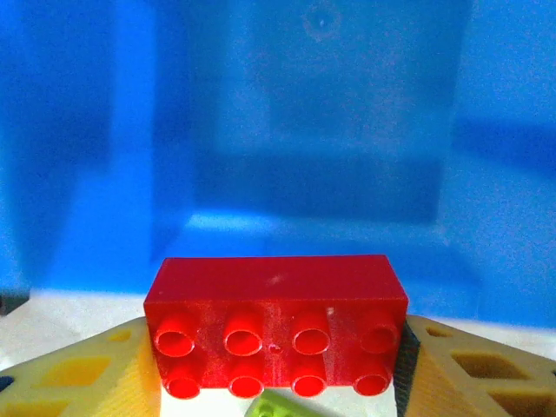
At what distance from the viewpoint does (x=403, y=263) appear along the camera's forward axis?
0.179 meters

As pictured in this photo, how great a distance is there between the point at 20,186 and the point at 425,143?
0.160 metres

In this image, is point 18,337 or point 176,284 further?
point 18,337

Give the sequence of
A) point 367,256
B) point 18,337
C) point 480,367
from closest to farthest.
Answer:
point 480,367
point 367,256
point 18,337

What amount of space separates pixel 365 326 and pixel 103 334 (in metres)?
0.061

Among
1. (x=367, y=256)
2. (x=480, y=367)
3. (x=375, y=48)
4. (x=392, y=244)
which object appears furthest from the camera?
(x=392, y=244)

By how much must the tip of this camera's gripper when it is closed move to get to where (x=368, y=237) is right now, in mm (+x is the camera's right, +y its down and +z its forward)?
(48, -20, 86)

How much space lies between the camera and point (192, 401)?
230 mm

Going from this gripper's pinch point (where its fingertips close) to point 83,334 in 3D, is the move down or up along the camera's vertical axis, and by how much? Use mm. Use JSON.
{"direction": "down", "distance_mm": 47}

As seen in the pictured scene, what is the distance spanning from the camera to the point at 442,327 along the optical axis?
3.21 inches

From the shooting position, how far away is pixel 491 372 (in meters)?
0.071

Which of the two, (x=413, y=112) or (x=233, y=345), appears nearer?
(x=233, y=345)

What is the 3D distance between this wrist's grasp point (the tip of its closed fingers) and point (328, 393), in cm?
15.1

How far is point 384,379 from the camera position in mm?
85

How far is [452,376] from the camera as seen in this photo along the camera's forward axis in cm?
6.1

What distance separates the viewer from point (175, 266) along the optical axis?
0.090 m

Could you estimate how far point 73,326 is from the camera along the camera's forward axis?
8.78 inches

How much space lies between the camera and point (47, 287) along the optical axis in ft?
0.345

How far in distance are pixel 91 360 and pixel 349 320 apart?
5.7cm

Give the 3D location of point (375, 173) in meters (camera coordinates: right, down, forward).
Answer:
(0.050, -0.018, 0.169)

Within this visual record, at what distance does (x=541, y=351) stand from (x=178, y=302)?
0.214 meters

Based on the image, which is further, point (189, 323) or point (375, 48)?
point (375, 48)

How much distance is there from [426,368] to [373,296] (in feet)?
0.058

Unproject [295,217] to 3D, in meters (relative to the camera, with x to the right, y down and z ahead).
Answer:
(0.011, 0.004, 0.180)

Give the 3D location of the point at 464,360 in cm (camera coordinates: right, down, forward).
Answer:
(4.0, 3.1, 7.0)

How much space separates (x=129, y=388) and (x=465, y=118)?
166 millimetres

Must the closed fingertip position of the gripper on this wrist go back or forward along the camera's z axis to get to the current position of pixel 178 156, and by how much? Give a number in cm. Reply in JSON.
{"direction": "forward", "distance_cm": 6.9}
